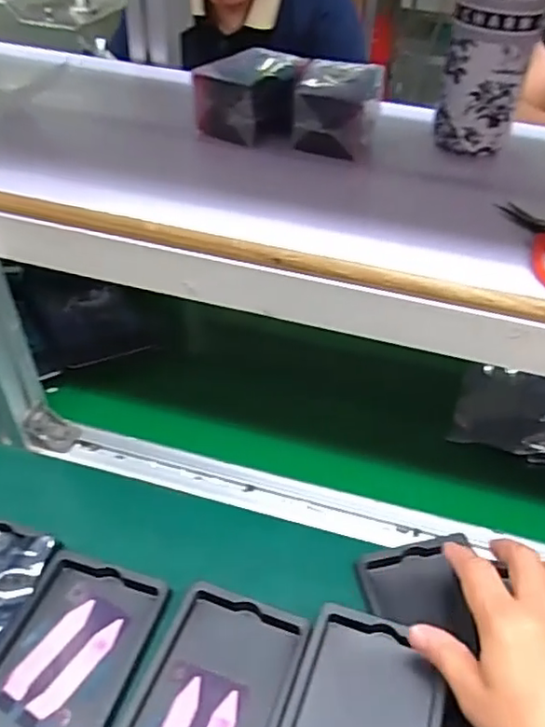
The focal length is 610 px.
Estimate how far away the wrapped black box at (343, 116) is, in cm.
50.8
